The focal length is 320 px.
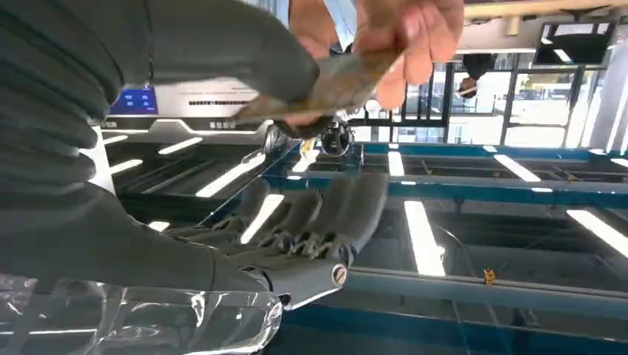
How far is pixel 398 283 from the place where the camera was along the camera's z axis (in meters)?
2.268

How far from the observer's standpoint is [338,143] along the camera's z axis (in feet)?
6.830

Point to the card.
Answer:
[326, 84]

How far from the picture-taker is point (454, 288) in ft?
7.244
